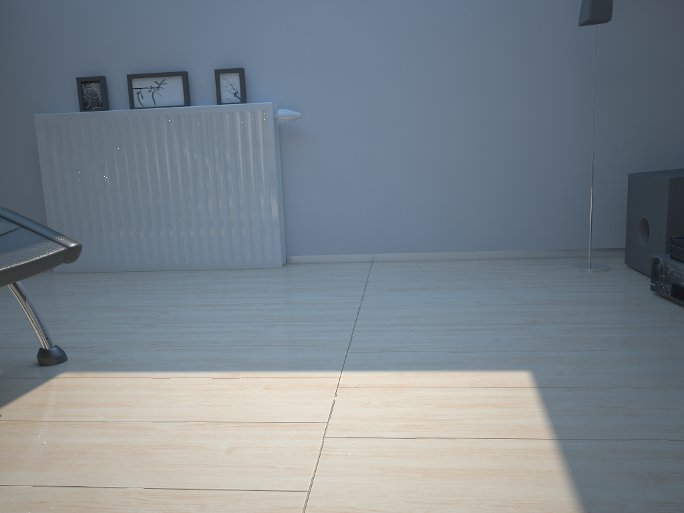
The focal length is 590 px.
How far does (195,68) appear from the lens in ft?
9.58

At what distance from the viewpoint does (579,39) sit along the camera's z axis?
107 inches

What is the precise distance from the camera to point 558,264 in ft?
9.01

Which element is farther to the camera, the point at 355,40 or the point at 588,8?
the point at 355,40

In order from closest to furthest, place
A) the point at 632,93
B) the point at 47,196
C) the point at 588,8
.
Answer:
the point at 588,8 → the point at 632,93 → the point at 47,196

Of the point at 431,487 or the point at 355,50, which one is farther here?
the point at 355,50

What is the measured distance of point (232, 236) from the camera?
2.92 m

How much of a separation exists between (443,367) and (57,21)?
8.68 feet

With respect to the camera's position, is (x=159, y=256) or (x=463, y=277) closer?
(x=463, y=277)

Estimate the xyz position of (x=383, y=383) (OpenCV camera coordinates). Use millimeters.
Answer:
(98, 303, 1410)

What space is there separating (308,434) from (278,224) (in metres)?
1.81

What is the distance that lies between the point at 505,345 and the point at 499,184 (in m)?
1.39

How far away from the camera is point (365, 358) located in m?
1.59

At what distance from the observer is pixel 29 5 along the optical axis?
9.67 feet

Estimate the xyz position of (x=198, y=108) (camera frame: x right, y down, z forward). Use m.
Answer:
(-0.68, -0.71, 2.83)

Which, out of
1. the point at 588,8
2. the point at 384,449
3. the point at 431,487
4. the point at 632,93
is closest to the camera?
the point at 431,487

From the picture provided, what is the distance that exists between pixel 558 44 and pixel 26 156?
8.88 ft

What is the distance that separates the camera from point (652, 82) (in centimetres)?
272

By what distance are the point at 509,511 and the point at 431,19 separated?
2408 millimetres

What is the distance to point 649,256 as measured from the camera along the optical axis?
237 cm

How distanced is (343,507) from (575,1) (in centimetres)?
259

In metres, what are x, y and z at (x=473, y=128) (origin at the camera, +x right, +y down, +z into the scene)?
(0.63, -0.61, 2.84)

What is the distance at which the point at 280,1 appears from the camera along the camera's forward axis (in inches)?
111
